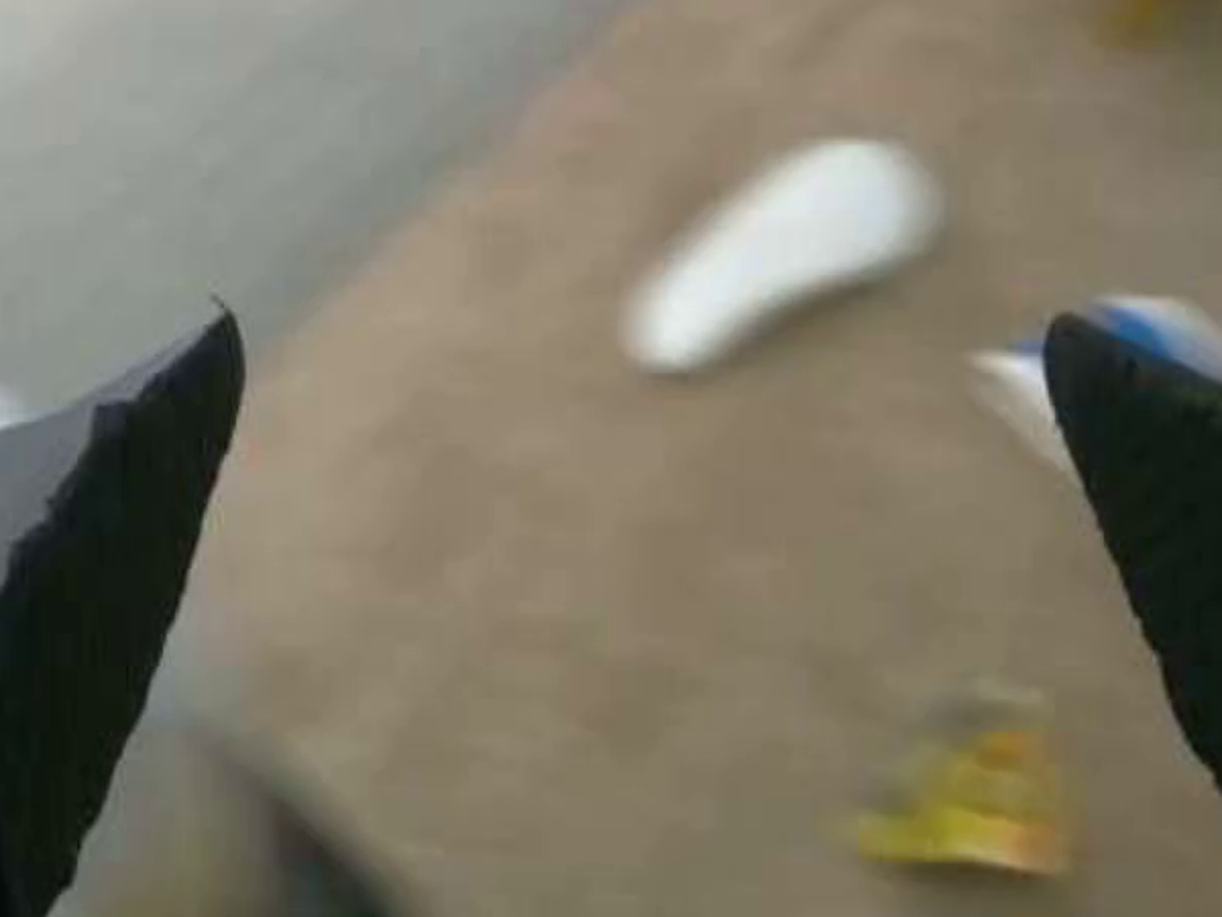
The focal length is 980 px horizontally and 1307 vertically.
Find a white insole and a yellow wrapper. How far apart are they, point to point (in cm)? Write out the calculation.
White insole: at (791, 243), depth ≈ 79.2 cm
Yellow wrapper: at (964, 805), depth ≈ 50.0 cm
Offset across the image ≈ 24.2 cm
Depth offset = 79.2 − 50.0 = 29.2 cm
Distance = √(offset across the image² + depth offset²) = √(24.2² + 29.2²) = 37.9 cm
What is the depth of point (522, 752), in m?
0.63
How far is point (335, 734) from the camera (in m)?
0.69
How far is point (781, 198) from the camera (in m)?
0.82
